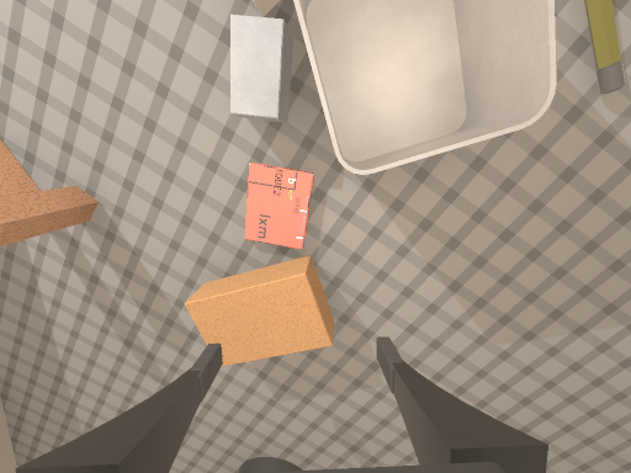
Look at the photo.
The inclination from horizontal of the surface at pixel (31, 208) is 90°.
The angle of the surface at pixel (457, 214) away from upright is 90°.
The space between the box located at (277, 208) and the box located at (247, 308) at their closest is 0.3in.
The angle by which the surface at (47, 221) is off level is 90°.
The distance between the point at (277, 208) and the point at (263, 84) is 3.0in.
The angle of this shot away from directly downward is 20°.
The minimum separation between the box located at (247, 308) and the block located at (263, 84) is 3.8in.
